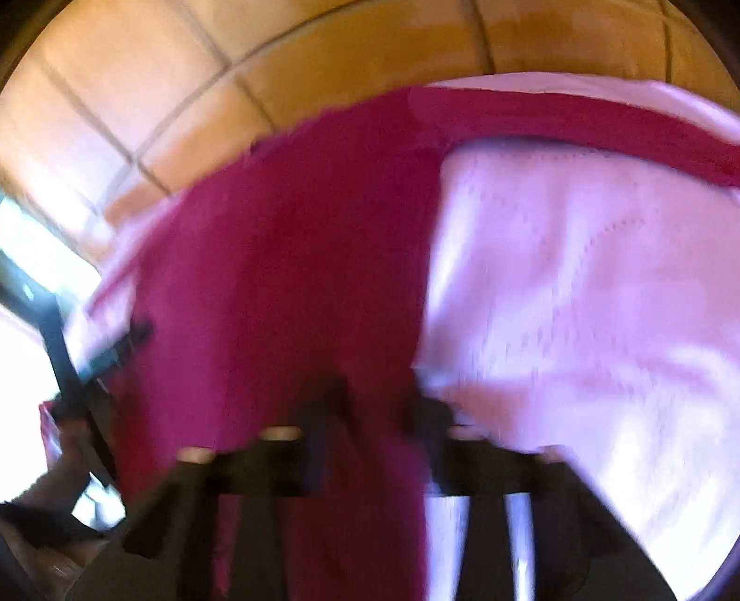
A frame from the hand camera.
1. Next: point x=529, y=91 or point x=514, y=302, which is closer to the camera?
point x=514, y=302
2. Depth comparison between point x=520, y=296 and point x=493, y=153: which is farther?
point x=493, y=153
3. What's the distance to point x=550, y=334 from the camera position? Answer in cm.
11 centimeters
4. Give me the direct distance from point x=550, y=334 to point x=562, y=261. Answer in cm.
4 centimeters
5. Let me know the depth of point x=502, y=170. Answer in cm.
16 centimeters
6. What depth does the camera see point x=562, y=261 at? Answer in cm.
12 centimeters
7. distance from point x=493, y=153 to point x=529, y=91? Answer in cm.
20 centimeters
